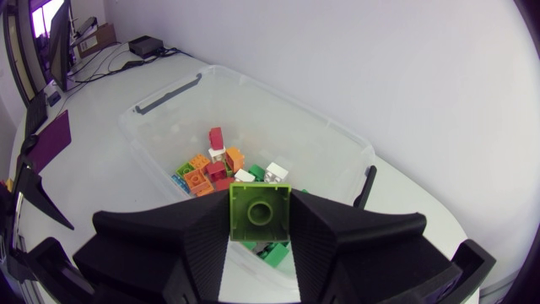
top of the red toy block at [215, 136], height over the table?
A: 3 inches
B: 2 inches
A
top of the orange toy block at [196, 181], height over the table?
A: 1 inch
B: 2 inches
B
